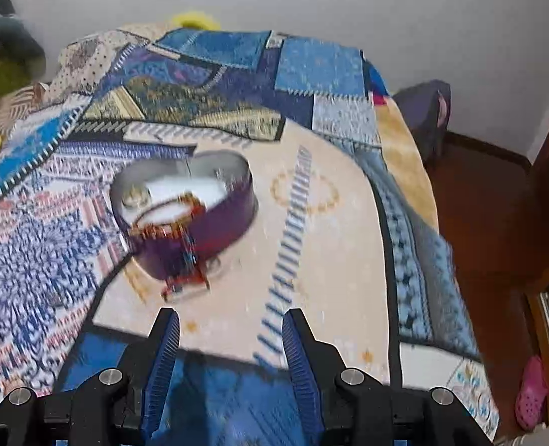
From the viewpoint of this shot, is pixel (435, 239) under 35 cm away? yes
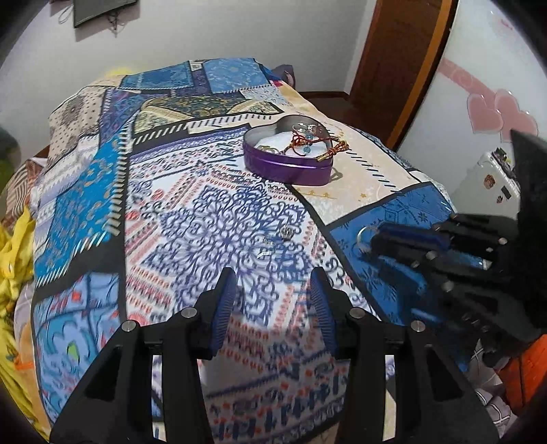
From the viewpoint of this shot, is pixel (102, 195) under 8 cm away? no
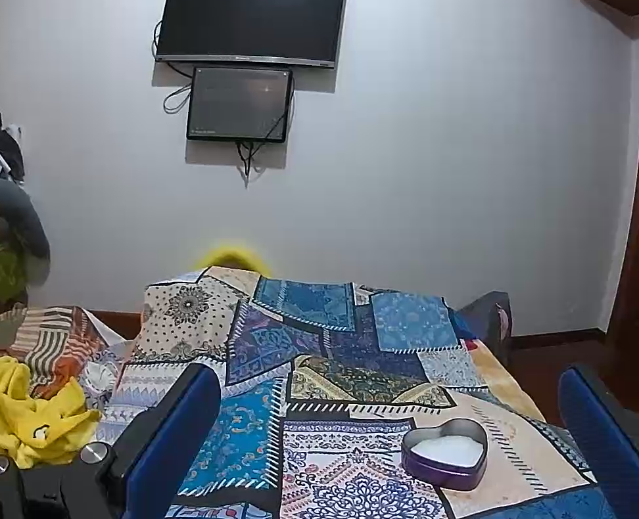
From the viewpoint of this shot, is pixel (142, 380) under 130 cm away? yes
